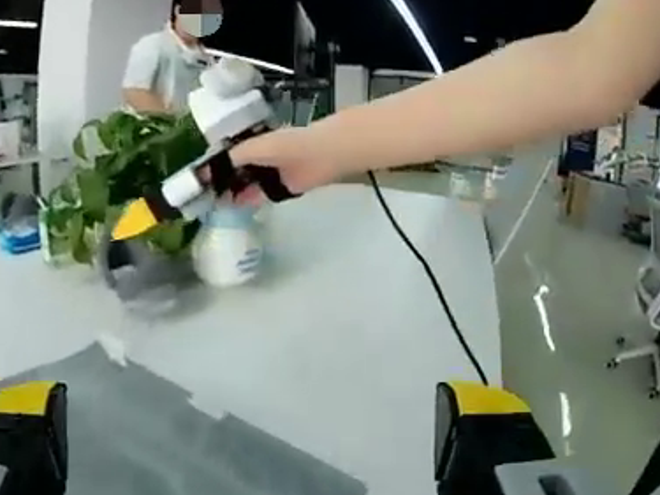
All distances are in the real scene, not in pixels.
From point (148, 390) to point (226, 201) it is 21.0 cm.
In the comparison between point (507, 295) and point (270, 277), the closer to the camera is point (270, 277).
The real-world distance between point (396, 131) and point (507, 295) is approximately 269.2 cm.
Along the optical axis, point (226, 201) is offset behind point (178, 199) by 7.4 cm.
